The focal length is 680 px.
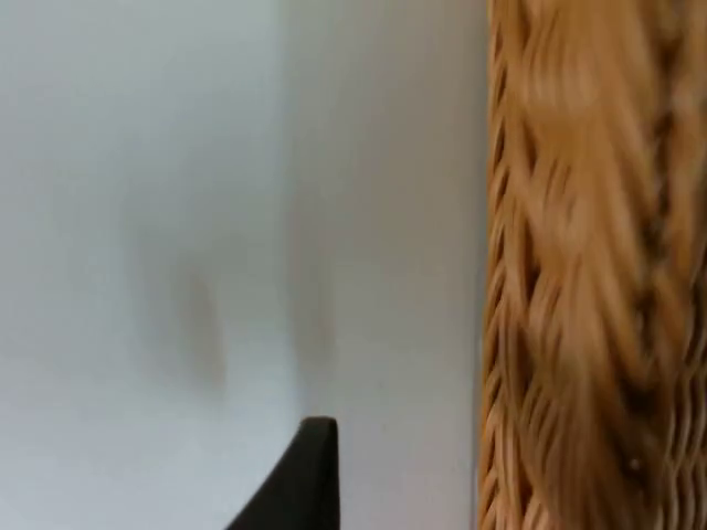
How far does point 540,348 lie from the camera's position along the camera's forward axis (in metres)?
0.127

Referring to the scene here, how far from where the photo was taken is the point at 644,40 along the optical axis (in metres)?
0.102

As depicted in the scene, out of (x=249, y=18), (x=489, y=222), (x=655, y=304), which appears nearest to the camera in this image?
(x=655, y=304)

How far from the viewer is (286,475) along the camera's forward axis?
0.401 feet

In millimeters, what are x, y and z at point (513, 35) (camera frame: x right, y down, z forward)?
(31, -48, 135)

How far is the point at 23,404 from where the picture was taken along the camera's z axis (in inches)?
5.06

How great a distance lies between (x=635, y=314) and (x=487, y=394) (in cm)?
5.4

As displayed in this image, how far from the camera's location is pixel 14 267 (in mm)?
124

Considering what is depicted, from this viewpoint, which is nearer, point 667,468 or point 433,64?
point 667,468

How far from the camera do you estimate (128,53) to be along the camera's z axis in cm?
12.5

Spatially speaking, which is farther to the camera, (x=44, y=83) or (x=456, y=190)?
(x=456, y=190)

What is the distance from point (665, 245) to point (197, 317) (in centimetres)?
8.8

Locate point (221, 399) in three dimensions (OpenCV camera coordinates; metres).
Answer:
(-0.029, 0.026, 0.144)

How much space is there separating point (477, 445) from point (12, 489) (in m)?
0.106

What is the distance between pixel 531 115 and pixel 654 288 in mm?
41

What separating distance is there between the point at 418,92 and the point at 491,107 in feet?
0.054

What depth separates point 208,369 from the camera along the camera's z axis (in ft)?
0.465

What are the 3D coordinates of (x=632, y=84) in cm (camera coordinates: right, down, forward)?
(4.2, -2.9, 10.4)

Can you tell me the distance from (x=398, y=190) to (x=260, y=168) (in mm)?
33

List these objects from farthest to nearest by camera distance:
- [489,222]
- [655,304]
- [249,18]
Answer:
1. [489,222]
2. [249,18]
3. [655,304]

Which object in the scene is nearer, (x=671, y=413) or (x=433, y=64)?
(x=671, y=413)

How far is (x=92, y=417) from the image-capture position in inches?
5.28

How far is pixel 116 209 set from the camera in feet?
0.424
